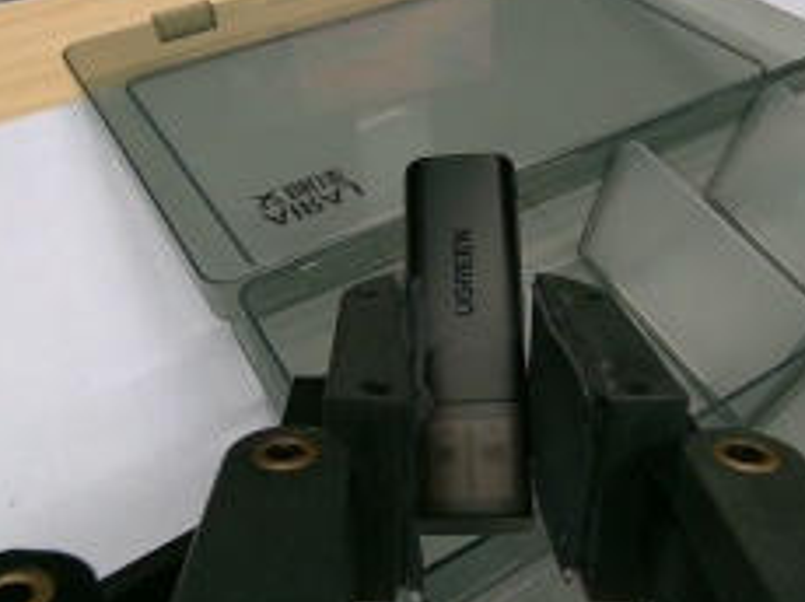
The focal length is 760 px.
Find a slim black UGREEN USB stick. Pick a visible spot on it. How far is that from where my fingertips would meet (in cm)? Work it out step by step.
Where the fingertips would meet: at (484, 390), depth ≈ 11.4 cm
Slim black UGREEN USB stick: at (467, 330), depth ≈ 10.4 cm
Forward = object depth - fingertip depth = 10.4 - 11.4 = -1.0 cm
Right of the fingertips ≈ -0.3 cm
Down from the fingertips ≈ -0.9 cm
Total distance = √(forward² + right² + down²) = √((-1.0)² + (-0.3)² + (-0.9)²) = 1.4 cm
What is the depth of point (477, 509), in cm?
9.5
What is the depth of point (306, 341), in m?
0.182
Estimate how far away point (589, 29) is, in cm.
25.8
